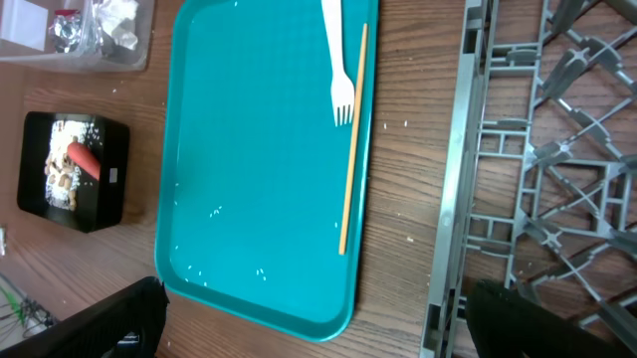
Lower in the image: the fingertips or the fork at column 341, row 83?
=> the fingertips
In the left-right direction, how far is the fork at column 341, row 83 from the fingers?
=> right by 26 millimetres
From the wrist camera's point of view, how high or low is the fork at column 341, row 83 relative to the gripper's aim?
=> up by 21 millimetres
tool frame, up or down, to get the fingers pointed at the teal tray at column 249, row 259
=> down
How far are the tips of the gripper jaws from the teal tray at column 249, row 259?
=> approx. 316 millimetres
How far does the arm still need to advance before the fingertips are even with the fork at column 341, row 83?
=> approx. 276 millimetres
